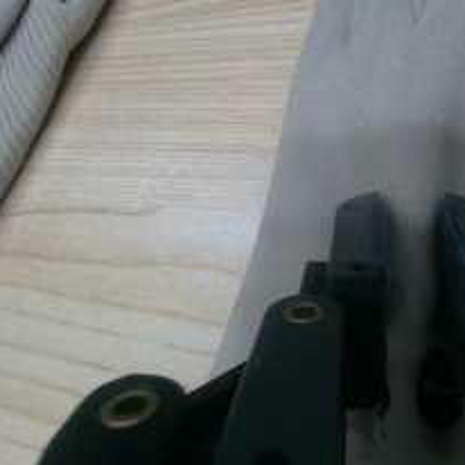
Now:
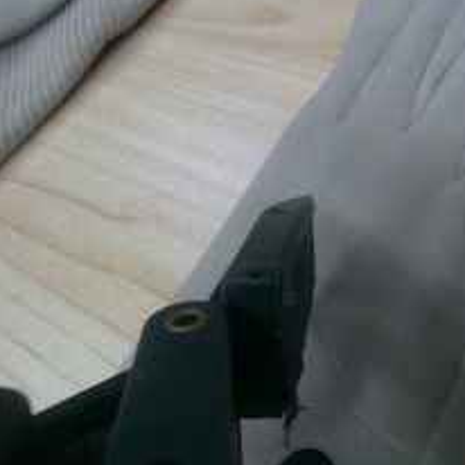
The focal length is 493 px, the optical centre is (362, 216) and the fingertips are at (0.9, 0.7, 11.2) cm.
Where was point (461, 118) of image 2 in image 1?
out of view
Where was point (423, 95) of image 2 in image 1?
out of view
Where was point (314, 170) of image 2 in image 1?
[342, 94]
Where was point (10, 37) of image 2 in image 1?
out of view
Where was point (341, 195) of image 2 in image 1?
[378, 103]
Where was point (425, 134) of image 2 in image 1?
[438, 15]
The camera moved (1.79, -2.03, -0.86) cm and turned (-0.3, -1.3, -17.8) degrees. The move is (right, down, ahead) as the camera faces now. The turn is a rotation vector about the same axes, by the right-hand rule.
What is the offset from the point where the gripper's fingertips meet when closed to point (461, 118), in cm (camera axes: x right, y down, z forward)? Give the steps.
In image 1: out of view, so can't triangulate
Depth ≈ 14.2 cm
Right of the camera = (x − centre x) × depth / focal length = (461 − 362) × 14.2 / 493 = 2.9 cm
Down from the camera = (y − centre y) × depth / focal length = (118 − 216) × 14.2 / 493 = -2.8 cm
Offset = (right, down, depth) − fingertips = (2.9, -2.8, 14.2) − (0.9, 0.7, 11.2) = (2.0, -3.5, 3.0) cm
Is that point where the fingertips would close? no
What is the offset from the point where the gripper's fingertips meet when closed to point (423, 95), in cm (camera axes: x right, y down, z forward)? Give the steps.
In image 1: out of view, so can't triangulate
Depth ≈ 15.3 cm
Right of the camera = (x − centre x) × depth / focal length = (423 − 362) × 15.3 / 493 = 1.9 cm
Down from the camera = (y − centre y) × depth / focal length = (95 − 216) × 15.3 / 493 = -3.8 cm
Offset = (right, down, depth) − fingertips = (1.9, -3.8, 15.3) − (0.9, 0.7, 11.2) = (1.0, -4.5, 4.1) cm
Is that point where the fingertips would close? no
